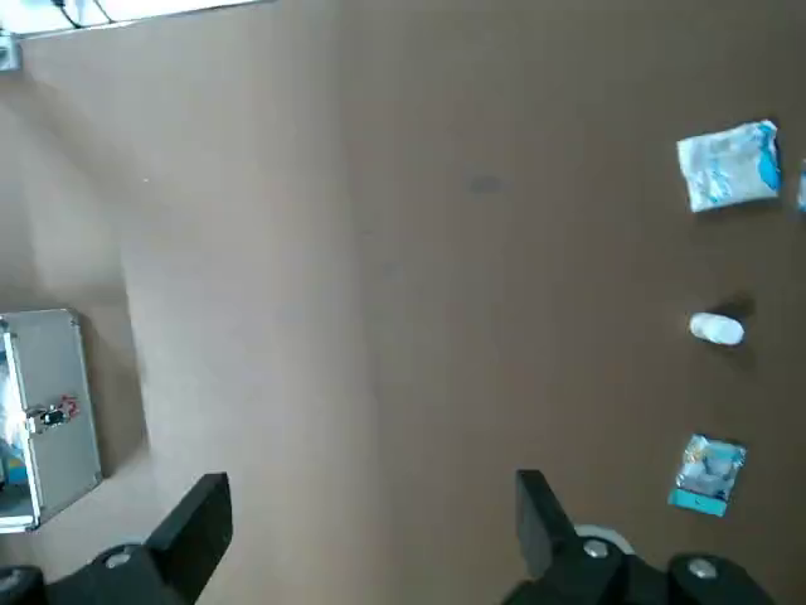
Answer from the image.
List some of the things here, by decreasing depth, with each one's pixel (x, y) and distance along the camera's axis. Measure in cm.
blue plastic packet: [705, 479], 64.1 cm
white blue plastic package: [739, 164], 59.4 cm
silver metal case: [43, 349], 58.5 cm
white bottle: [713, 328], 58.2 cm

